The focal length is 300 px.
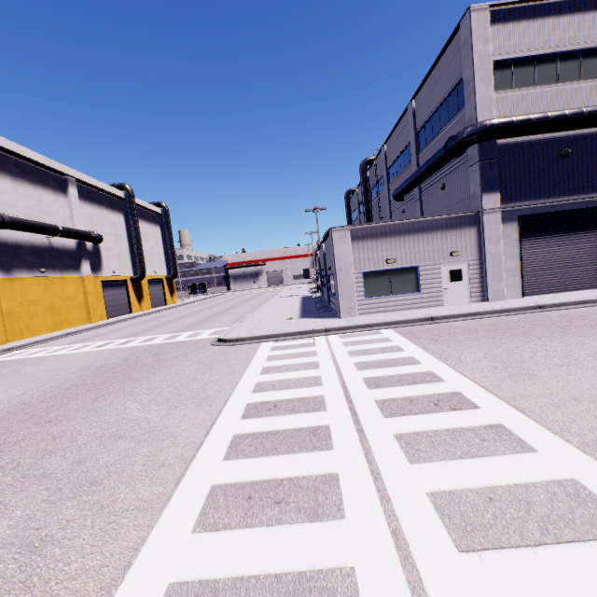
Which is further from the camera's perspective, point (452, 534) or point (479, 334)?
point (479, 334)

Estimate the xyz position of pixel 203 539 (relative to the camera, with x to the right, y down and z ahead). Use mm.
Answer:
(-1108, 2823, 3494)

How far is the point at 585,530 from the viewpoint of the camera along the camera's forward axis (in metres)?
3.08

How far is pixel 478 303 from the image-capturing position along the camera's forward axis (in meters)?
16.1

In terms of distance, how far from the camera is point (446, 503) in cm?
362

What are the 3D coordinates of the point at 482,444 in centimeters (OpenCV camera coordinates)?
(287, 227, 465)

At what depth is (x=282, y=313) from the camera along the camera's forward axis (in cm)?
2125

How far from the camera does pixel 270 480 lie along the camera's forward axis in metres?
4.37

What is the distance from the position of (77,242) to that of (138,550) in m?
35.0

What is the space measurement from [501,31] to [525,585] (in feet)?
72.5

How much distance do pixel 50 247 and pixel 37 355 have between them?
1520cm

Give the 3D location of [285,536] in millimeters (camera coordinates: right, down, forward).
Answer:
(-144, 2720, 3406)

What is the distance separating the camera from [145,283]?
4291cm

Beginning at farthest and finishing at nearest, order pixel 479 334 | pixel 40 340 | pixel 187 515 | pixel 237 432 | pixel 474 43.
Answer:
pixel 40 340 > pixel 474 43 > pixel 479 334 > pixel 237 432 > pixel 187 515

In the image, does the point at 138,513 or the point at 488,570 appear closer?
the point at 488,570

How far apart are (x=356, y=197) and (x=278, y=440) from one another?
46.6m

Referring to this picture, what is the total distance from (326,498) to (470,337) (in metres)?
9.05

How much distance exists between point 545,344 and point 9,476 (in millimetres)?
13189

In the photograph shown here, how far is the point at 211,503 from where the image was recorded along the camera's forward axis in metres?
4.06

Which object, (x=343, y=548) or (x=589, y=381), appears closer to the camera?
(x=343, y=548)

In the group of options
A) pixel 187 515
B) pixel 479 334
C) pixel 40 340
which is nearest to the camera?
pixel 187 515

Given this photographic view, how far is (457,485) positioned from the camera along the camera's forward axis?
388 centimetres

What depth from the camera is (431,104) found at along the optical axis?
800 inches
